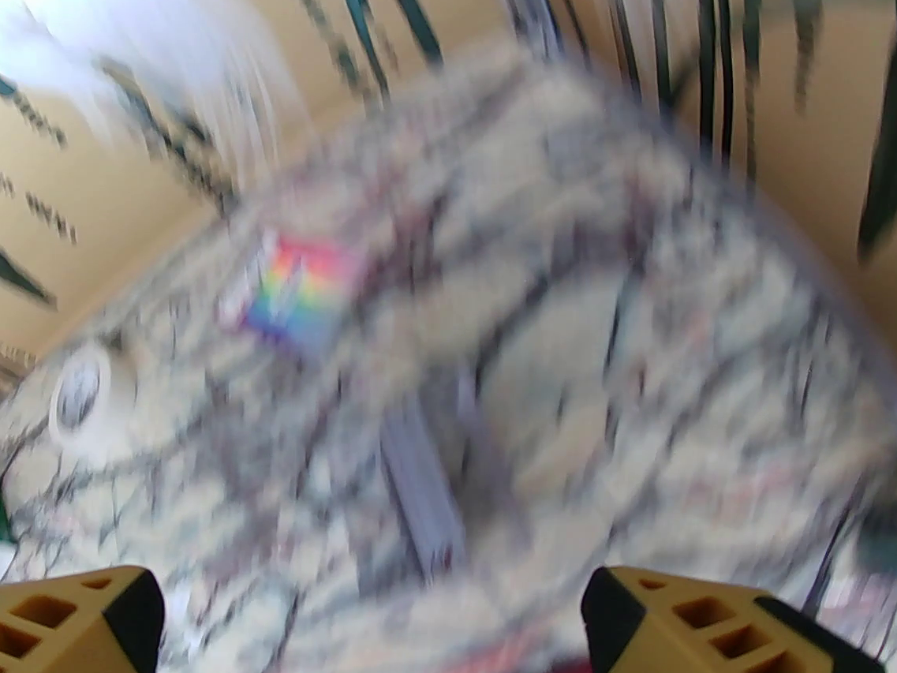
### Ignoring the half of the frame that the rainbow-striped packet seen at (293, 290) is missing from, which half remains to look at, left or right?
left

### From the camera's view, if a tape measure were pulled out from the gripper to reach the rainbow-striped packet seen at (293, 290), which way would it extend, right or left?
left

